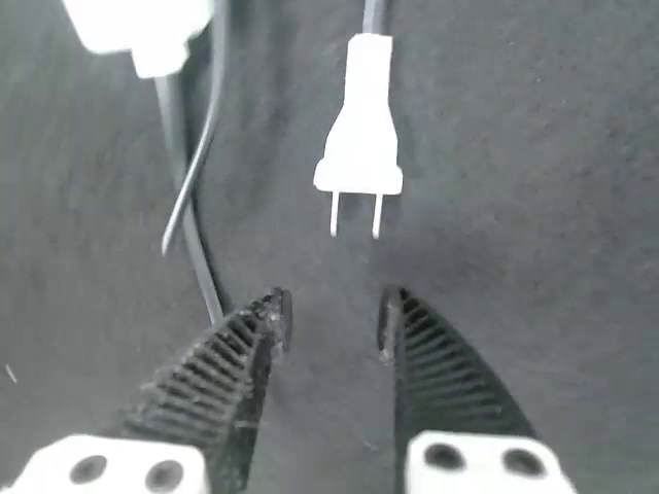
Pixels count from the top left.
> which one is more distant the spot at pixel (370, 220) or the white plastic block located at (139, 25)
the spot at pixel (370, 220)
> Is the separation between the spot at pixel (522, 431) and the camera under 2 in?
no
> Guess how far the white moulded two-prong plug located at (359, 135) is from the lens.
5.3 in
> Who's closer to the camera, the spot at pixel (376, 48) or the spot at pixel (307, 327)?
the spot at pixel (376, 48)
> Distance to the spot at pixel (285, 367) exceeds distance to the spot at pixel (209, 135) by how much?
1.5 in
